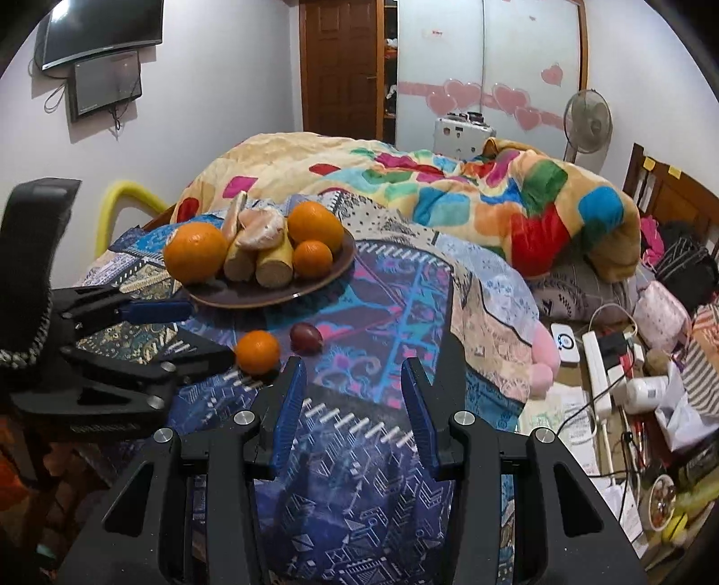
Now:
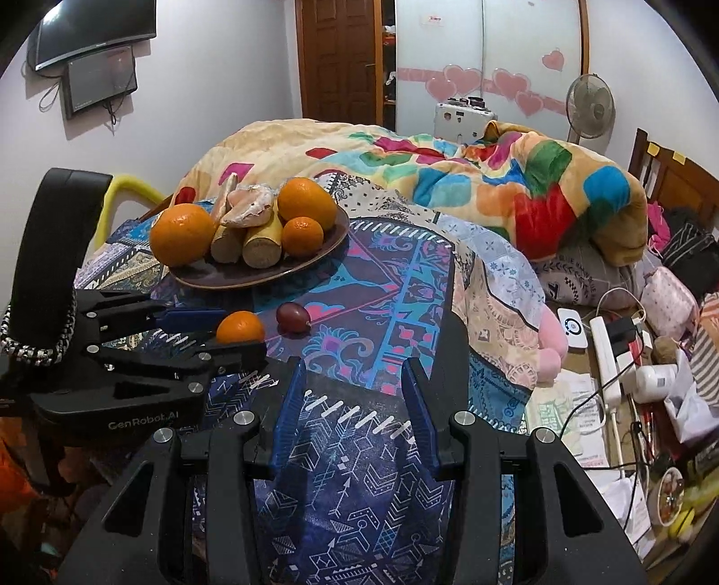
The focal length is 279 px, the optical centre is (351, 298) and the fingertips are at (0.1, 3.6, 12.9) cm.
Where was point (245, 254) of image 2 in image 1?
[258, 275]
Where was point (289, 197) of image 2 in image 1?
[299, 220]
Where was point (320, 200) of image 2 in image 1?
[329, 224]
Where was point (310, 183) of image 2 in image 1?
[319, 206]
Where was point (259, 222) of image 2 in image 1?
[273, 244]
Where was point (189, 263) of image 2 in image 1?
[204, 281]
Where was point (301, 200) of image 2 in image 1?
[311, 223]
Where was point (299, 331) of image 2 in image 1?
[312, 349]
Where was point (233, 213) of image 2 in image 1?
[246, 235]
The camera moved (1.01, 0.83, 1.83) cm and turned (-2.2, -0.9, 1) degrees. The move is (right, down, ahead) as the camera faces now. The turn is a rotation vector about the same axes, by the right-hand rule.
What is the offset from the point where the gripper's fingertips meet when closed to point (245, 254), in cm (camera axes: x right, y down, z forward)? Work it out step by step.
Match in image 1: (258, 275)
Lens distortion: too large to triangulate
Depth by eye: about 22.6 cm
Right of the camera: about -9.1 cm
Down from the camera: about -3.8 cm
Offset = (right, down, depth) - fingertips = (-9.1, -3.8, 22.6) - (0.1, 3.6, 12.9) = (-9.2, -7.4, 9.7) cm
Between the fingers? no
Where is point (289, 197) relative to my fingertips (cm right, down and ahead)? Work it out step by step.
Match in image 1: (299, 220)
Lens distortion: too large to triangulate
Depth by eye: about 24.5 cm
Right of the camera: about -5.8 cm
Down from the camera: about -9.4 cm
Offset = (right, down, depth) - fingertips = (-5.8, -9.4, 24.5) - (0.1, 3.6, 12.9) = (-5.9, -13.0, 11.6) cm
Between the fingers? no
